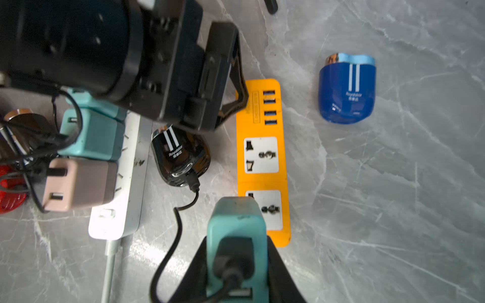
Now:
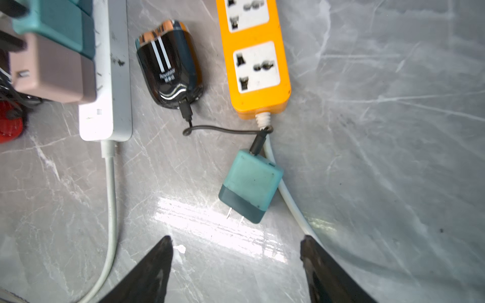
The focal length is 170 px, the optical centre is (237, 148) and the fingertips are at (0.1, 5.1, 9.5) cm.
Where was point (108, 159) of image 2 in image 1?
[111, 257]
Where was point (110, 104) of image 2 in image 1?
[125, 206]
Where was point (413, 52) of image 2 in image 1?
[389, 208]
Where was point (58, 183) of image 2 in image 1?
[48, 264]
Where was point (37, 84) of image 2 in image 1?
[68, 208]
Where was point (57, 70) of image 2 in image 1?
[87, 187]
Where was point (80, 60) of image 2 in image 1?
[107, 170]
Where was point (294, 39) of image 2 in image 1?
[296, 173]
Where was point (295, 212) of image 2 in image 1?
out of view
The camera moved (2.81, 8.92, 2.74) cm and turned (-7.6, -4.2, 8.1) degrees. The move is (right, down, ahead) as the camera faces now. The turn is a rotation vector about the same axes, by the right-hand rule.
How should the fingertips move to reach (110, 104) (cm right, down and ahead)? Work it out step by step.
Match in image 1: (125, 206)
Lens distortion: small, but non-square pixels can throw off triangulation
Depth by eye ≈ 16.8 cm
Right of the camera ≈ -12.5 cm
Down from the camera ≈ -4.0 cm
From the fingertips = (right, down, depth) - fingertips = (-12.5, -4.0, 16.8) - (0.1, 5.1, 9.5) = (-12.6, -9.1, 7.3) cm
Is that point where the fingertips would close? no
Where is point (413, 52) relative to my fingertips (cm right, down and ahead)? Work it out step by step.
Match in image 1: (389, 208)
Lens distortion: small, but non-square pixels can throw off triangulation
Depth by eye ≈ 14.7 cm
Right of the camera ≈ 15.4 cm
Down from the camera ≈ -7.7 cm
From the fingertips = (right, down, depth) - fingertips = (15.4, -7.7, 14.7) - (0.1, 5.1, 9.5) = (15.3, -12.8, 5.2) cm
Is that point where the fingertips would close? no
